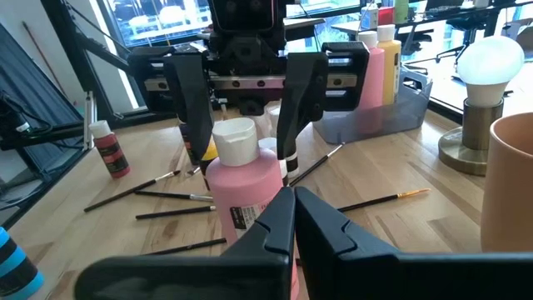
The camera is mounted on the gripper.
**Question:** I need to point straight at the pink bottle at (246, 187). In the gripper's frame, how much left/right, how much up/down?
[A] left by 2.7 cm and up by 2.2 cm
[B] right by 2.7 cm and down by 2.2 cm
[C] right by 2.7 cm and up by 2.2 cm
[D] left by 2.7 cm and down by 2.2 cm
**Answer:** D

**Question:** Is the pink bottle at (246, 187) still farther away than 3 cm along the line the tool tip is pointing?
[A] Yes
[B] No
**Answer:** A

